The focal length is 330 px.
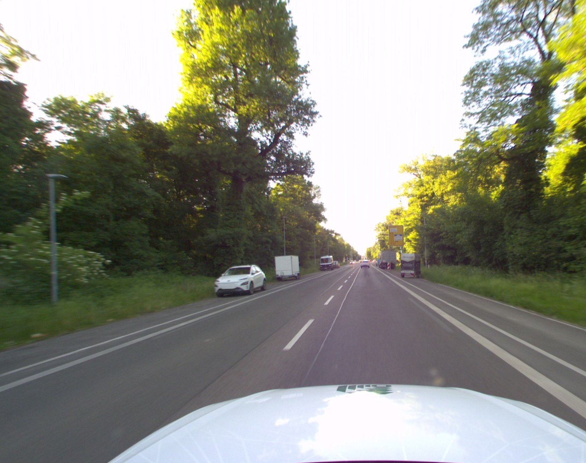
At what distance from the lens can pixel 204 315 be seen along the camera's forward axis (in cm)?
1129

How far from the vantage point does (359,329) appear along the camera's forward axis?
7.20m

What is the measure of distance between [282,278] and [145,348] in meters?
23.2

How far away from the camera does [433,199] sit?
52014mm

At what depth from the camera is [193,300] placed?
1649 cm

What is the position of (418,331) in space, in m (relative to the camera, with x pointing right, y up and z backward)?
(2.67, -2.10, -6.62)

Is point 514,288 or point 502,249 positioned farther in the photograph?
point 502,249

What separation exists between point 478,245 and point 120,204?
26.7 m

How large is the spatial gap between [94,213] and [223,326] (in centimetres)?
1660

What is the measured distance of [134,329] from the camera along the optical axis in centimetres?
966

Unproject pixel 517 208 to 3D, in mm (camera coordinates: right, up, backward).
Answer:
(14778, 1609, -19713)

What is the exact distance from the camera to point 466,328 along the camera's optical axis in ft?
22.1

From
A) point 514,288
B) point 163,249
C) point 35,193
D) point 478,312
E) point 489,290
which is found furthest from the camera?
point 163,249

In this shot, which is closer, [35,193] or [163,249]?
[35,193]

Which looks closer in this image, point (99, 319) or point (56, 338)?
point (56, 338)

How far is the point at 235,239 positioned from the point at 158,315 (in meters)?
20.0

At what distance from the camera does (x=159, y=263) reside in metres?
31.1

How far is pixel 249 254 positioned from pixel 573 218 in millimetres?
33001

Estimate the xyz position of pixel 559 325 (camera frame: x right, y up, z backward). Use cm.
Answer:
(610, -211, -648)

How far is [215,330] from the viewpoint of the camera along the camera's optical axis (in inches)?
332

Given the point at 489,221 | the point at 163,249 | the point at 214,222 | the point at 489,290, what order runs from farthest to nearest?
the point at 214,222 > the point at 163,249 > the point at 489,221 > the point at 489,290

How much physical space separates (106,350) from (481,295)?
514 inches

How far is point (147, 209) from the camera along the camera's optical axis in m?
26.5
